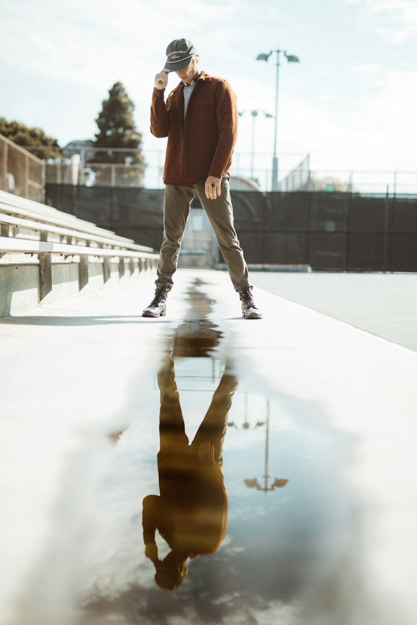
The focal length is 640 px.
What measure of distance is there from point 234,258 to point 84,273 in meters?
2.36

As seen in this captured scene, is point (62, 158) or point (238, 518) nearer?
point (238, 518)

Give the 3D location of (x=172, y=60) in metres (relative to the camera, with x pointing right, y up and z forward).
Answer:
(-0.24, 1.70, 4.34)

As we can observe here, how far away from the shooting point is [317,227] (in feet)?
86.4

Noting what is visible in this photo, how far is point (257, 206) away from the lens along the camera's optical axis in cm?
2605

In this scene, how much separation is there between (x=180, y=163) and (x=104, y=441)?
328 cm

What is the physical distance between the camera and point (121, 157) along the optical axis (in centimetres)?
4244

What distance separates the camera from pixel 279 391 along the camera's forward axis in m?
2.20

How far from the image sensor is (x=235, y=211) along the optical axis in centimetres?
2545

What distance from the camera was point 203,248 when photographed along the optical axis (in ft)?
88.1

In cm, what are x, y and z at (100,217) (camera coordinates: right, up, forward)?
(-430, 380, 2569)

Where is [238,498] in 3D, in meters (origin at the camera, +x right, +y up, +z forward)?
(0.06, -0.35, 1.21)

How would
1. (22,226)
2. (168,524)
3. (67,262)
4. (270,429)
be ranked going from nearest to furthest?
(168,524) → (270,429) → (22,226) → (67,262)

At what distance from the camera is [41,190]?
2317 centimetres

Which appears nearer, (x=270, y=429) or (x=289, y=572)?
(x=289, y=572)

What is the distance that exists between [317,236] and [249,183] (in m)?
3.54

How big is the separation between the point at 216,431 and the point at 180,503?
51 cm

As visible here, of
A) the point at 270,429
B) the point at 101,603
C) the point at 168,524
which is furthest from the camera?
the point at 270,429

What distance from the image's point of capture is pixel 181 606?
2.80 ft

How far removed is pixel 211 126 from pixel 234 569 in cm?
400

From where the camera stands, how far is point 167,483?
1.28m

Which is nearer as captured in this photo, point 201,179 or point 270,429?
point 270,429

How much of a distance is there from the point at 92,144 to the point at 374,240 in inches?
1481
